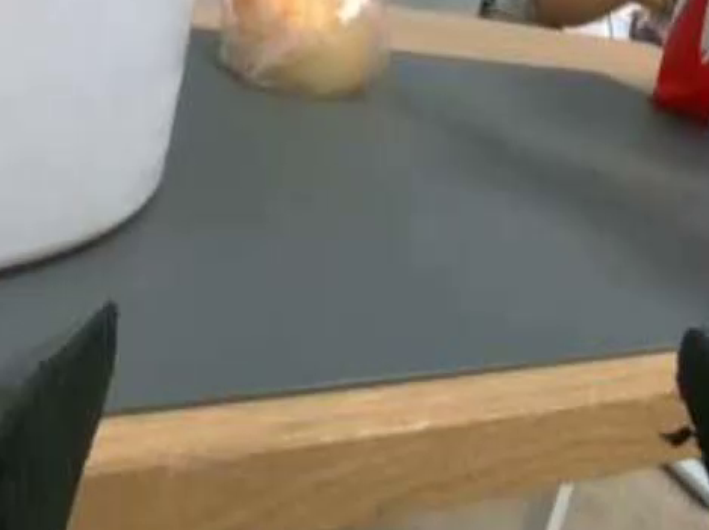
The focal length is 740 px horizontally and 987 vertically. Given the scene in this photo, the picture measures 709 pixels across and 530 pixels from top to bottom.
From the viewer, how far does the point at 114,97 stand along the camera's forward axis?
207 millimetres

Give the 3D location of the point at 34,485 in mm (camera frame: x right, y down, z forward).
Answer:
(-43, 22, 95)

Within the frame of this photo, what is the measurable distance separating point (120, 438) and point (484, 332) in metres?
0.118

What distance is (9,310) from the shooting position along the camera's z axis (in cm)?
18.9

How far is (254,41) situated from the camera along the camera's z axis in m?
0.428

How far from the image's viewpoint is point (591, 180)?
15.54 inches

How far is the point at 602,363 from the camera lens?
0.232 meters

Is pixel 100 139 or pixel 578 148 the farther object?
pixel 578 148

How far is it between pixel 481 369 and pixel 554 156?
0.757 feet

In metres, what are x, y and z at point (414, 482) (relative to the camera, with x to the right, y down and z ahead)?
(0.016, 0.044, 0.195)

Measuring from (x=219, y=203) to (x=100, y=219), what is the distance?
64 millimetres

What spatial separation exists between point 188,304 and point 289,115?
189 mm

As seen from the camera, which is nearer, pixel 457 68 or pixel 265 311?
pixel 265 311

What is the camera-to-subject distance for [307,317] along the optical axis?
0.718 feet

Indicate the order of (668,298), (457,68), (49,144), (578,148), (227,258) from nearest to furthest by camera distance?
1. (49,144)
2. (227,258)
3. (668,298)
4. (578,148)
5. (457,68)

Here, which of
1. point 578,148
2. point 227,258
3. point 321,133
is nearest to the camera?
point 227,258

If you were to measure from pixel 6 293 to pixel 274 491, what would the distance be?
0.084 meters

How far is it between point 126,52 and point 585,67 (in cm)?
59.8

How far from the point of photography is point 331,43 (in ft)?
1.374

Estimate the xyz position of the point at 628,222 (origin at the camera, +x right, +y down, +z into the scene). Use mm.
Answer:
(127, -14, 348)

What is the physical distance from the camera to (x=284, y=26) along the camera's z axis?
0.420 meters

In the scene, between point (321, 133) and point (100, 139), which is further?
point (321, 133)

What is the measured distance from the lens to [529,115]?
0.491 m
